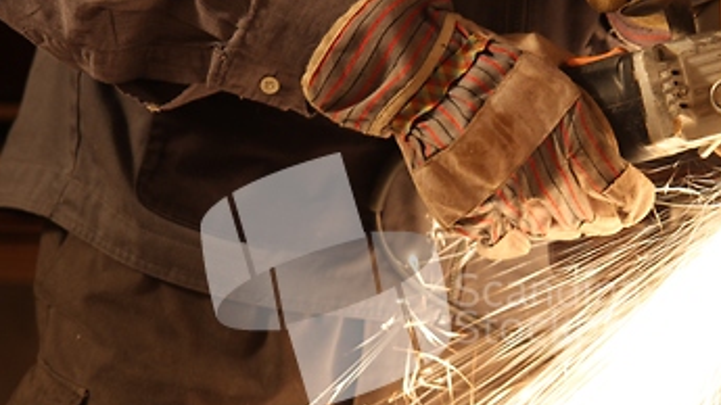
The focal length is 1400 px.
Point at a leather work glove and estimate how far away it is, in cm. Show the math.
Pixel: (475, 122)
Edges: (337, 21), (621, 226)
Span in pixels = sqrt((621 - 337)**2 + (226 - 21)**2) = 350 px
Actual span ~ 21.2 cm
Depth = focal length * actual span / span in pixels = 1400 * 21.2 / 350 = 84.8 cm
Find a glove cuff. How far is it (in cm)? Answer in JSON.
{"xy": [381, 51], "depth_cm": 83.7}
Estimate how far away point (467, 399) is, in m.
1.105
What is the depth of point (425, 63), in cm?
84.4
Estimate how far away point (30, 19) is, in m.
0.879
